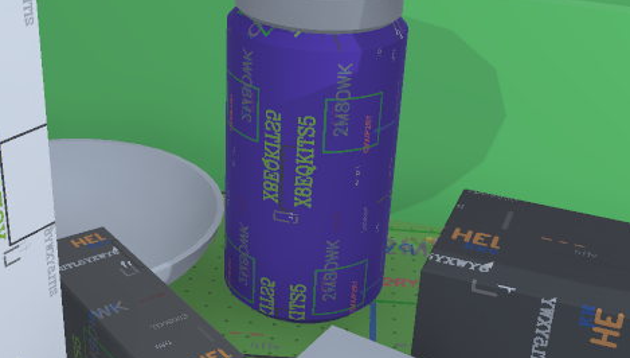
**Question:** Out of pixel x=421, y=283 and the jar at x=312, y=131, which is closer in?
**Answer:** Pixel x=421, y=283.

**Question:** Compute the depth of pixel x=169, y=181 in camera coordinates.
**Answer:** 469 mm.

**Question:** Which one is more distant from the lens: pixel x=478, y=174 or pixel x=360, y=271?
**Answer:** Pixel x=478, y=174.

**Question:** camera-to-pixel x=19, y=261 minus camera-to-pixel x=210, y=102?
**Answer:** -246 mm.

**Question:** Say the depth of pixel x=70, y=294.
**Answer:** 301 mm.

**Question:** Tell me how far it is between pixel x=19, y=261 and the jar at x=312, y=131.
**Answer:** 142 mm.

